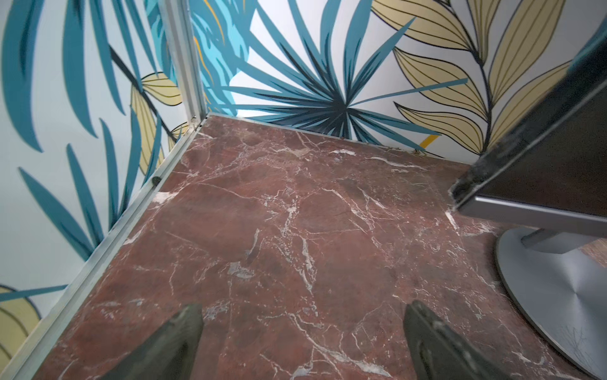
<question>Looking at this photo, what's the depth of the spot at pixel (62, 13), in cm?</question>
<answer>20.8cm</answer>
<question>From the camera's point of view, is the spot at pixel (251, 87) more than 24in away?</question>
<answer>No</answer>
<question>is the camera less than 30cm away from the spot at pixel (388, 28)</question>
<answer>No</answer>
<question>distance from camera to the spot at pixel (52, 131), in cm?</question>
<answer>21.5cm</answer>
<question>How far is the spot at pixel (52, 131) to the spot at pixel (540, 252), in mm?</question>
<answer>646mm</answer>
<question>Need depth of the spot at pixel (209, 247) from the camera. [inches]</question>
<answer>10.4in</answer>
